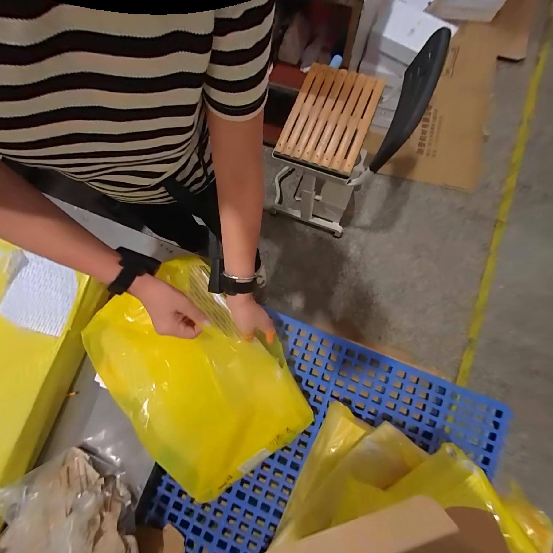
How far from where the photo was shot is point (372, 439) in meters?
0.46

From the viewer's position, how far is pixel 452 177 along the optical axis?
138.8 cm

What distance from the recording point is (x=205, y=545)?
1.813 feet

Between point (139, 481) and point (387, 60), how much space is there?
183.5 centimetres

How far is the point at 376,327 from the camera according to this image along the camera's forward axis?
4.126ft

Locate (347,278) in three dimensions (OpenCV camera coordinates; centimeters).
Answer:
(39.2, 0.9, 130.6)

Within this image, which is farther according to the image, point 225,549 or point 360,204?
point 360,204

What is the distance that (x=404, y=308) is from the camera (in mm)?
1295

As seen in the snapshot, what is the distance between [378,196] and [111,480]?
1.60 meters

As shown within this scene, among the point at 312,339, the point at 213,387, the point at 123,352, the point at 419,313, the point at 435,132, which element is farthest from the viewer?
the point at 435,132

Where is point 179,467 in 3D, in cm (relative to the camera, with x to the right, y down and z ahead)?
(-20.1, 39.4, 49.1)

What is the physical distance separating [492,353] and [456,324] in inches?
9.99

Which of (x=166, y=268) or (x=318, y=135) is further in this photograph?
(x=318, y=135)

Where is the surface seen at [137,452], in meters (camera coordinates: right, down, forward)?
(-0.335, 0.422, 0.572)

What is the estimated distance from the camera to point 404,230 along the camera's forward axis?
4.487 feet

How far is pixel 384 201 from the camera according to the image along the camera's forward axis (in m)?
1.44

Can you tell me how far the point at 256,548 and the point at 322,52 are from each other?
1.62 meters

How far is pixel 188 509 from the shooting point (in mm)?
571

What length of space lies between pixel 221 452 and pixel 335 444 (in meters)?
0.24

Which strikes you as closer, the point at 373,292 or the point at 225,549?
the point at 225,549

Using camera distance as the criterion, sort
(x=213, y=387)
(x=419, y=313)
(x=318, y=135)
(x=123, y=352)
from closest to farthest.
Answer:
1. (x=213, y=387)
2. (x=123, y=352)
3. (x=318, y=135)
4. (x=419, y=313)

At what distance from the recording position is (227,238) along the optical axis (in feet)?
1.33

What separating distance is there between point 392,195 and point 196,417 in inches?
58.88
